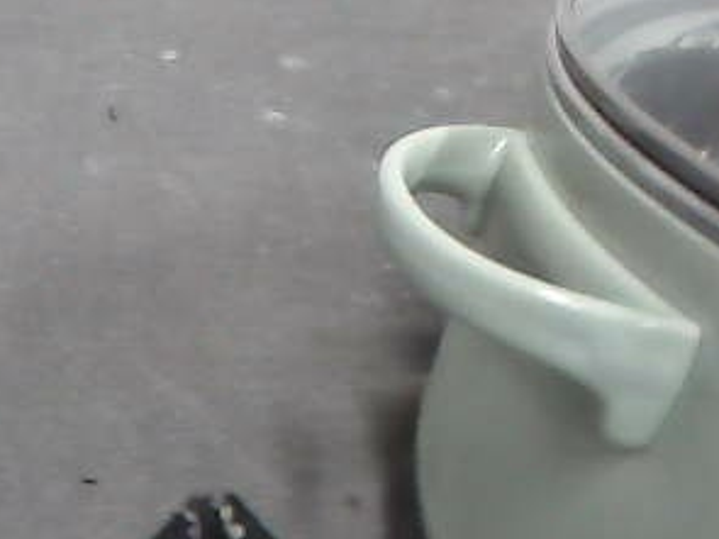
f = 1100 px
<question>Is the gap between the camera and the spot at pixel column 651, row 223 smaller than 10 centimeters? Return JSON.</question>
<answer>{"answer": false}</answer>
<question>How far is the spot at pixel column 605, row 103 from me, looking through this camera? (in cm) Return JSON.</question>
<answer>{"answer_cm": 21.3}</answer>
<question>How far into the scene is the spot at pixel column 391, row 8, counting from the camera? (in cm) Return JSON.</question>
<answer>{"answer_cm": 68.9}</answer>
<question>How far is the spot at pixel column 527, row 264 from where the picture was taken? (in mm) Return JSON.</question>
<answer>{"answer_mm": 212}</answer>
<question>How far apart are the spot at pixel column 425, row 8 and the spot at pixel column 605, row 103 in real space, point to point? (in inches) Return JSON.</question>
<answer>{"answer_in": 19.8}</answer>
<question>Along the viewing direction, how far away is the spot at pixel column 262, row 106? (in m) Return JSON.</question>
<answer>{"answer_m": 0.534}</answer>
